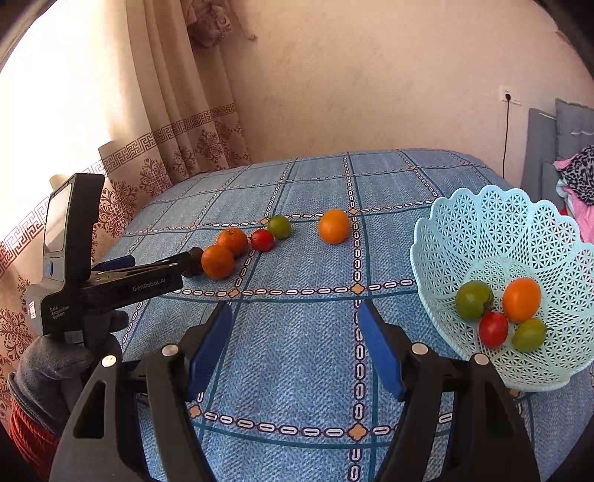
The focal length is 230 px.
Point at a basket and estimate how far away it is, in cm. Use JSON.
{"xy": [460, 245], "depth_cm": 19.1}
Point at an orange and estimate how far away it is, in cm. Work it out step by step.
Pixel: (333, 226)
Edges: (333, 209), (333, 244)
Apparent size = 244 − 209 = 35 px
Real size ≈ 3.9 cm
Distance = focal length × real size / apparent size = 230 × 3.9 / 35 = 25.6 cm
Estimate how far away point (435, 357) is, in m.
0.065
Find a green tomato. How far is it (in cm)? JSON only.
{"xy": [475, 295], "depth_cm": 13.0}
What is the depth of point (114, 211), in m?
0.421
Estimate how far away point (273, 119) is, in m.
1.042
